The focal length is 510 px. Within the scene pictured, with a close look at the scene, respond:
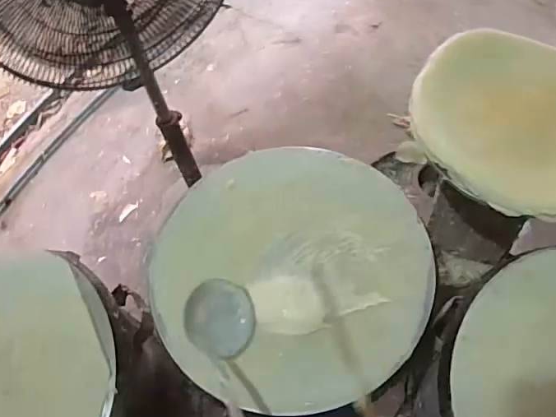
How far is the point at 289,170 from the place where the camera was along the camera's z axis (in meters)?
0.768

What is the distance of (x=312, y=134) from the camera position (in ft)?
6.092

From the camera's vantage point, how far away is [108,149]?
1.897 meters

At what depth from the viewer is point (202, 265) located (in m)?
0.688

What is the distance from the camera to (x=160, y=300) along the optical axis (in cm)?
68.3

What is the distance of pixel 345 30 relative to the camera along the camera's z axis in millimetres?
2039

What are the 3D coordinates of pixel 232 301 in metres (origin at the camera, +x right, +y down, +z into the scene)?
(-0.060, 0.118, 0.643)

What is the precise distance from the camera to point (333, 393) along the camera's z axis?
0.590m

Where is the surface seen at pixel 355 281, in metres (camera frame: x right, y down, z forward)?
(0.103, 0.098, 0.664)

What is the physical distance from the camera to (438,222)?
3.223 ft

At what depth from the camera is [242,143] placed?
185.8 cm

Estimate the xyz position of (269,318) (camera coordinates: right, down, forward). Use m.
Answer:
(-0.012, 0.140, 0.640)
